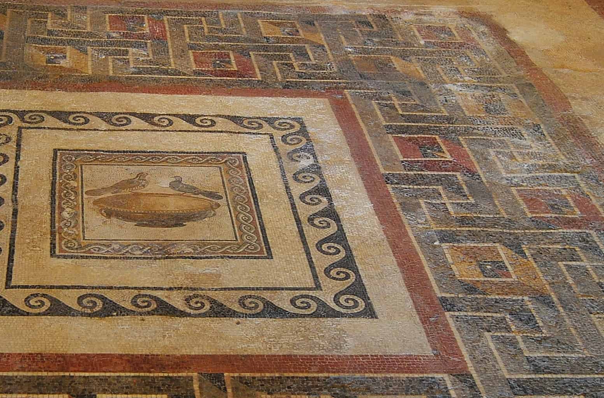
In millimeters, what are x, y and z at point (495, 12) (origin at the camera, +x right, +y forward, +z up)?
(895, 5629, 873)

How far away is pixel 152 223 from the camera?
3712mm

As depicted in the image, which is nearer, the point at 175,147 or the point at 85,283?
the point at 85,283

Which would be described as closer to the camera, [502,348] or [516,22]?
[502,348]

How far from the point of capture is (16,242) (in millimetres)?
3527

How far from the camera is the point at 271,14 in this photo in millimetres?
5349

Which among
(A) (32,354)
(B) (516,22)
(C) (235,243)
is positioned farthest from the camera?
(B) (516,22)

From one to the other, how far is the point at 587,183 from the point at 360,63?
1.15 meters

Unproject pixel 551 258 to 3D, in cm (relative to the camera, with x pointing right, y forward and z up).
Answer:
(79, 382, -19)

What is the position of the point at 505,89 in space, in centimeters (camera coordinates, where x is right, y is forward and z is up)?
(82, 489, 44)

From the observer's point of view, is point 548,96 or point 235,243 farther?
point 548,96

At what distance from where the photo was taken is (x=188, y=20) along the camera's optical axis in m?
5.20

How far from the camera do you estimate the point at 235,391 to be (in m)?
3.05

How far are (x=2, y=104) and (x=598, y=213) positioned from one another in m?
2.18

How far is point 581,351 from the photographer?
11.2ft

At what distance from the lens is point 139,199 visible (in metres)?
3.82

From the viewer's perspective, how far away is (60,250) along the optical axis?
3518 mm

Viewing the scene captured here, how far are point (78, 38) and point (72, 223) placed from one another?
147 cm

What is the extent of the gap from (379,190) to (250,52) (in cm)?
116

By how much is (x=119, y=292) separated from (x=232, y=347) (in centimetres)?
40

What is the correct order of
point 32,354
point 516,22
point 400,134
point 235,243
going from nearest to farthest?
point 32,354 → point 235,243 → point 400,134 → point 516,22

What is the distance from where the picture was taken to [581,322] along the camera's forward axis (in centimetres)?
354

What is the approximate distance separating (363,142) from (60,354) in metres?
1.67
